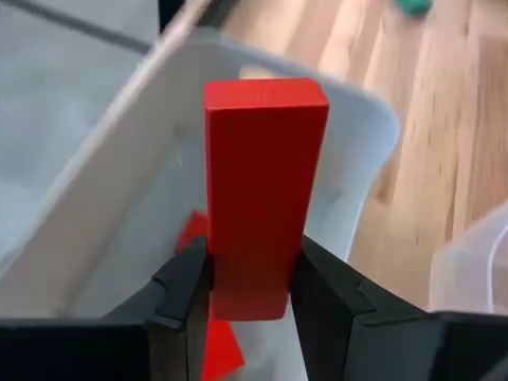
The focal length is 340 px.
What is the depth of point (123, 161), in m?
0.193
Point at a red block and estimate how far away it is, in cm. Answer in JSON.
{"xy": [264, 201], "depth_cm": 8.1}
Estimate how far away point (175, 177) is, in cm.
24.6
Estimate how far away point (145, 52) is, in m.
1.374
